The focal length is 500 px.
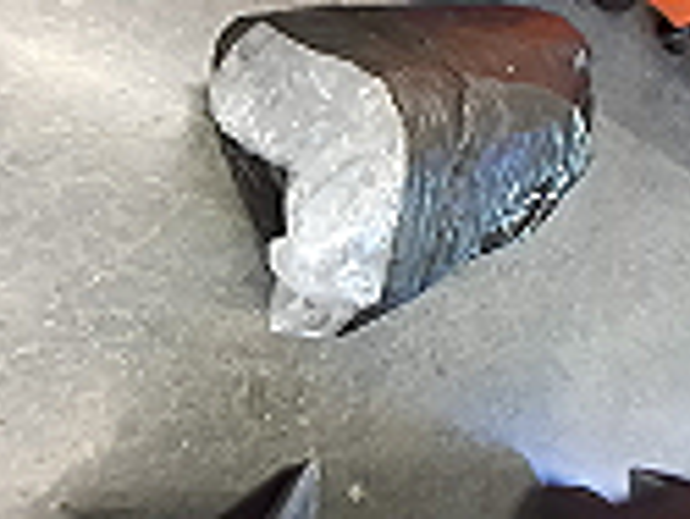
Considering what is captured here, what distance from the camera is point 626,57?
0.80m

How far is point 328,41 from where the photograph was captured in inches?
13.17

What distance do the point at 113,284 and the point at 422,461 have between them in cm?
41.7

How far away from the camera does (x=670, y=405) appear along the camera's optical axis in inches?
34.65

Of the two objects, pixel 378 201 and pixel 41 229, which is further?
pixel 41 229

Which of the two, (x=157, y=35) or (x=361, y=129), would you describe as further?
(x=157, y=35)

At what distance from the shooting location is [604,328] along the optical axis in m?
0.80

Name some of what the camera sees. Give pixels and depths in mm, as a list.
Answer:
- floor (74, 289): 479 mm
- bag (488, 140): 352 mm

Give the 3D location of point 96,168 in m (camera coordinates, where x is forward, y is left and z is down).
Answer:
(0.487, 0.229, -0.085)

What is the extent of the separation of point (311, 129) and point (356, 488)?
42.8 centimetres

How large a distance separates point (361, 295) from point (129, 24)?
0.36 metres

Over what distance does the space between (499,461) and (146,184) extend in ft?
1.89

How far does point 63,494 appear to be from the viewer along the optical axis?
1.561ft

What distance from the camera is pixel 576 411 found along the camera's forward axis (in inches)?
30.21

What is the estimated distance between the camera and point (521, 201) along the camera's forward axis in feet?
1.43

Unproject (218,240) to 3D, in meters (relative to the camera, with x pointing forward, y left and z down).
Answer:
(0.528, 0.129, -0.020)

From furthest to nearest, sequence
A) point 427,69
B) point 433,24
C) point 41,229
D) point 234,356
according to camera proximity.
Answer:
1. point 234,356
2. point 41,229
3. point 433,24
4. point 427,69

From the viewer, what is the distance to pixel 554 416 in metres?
0.74
